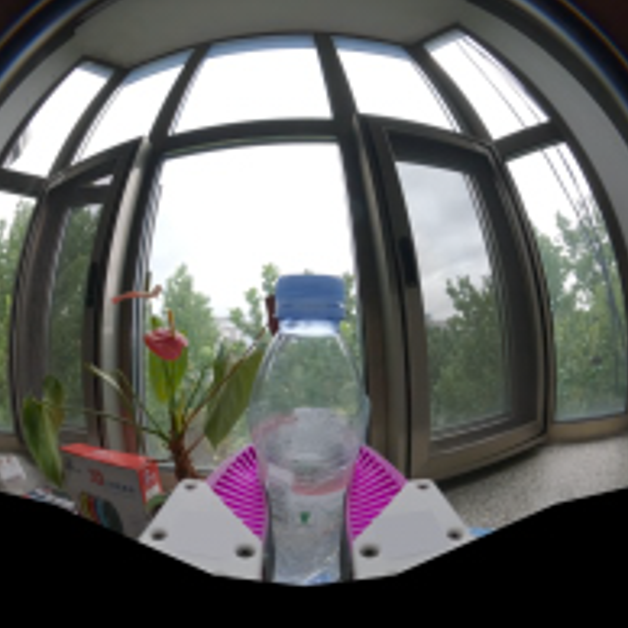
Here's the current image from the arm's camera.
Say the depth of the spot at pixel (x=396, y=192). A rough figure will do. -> 68 cm.
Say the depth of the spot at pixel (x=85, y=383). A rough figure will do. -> 54 cm.
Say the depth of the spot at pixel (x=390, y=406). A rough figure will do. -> 65 cm.
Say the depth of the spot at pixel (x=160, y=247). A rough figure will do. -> 74 cm.
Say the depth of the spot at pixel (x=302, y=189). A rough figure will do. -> 81 cm.
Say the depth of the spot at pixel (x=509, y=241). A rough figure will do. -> 77 cm.
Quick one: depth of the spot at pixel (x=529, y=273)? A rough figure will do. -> 69 cm.
